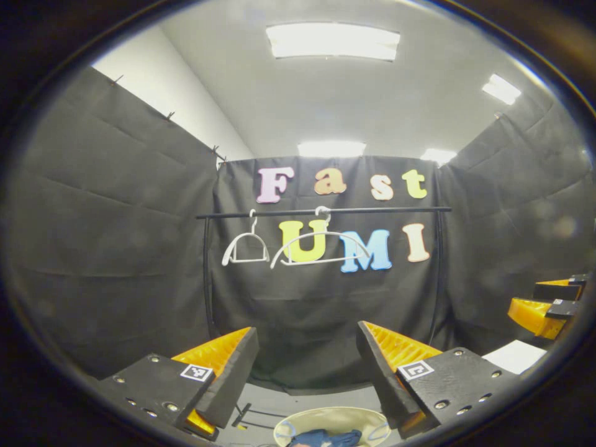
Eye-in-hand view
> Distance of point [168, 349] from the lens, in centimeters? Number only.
75.7
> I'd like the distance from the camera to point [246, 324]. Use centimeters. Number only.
113.5
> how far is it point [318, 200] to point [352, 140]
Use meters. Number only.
2.263
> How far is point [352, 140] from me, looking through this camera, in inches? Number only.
121.7
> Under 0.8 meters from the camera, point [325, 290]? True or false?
false
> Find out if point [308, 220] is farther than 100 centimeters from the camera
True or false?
true
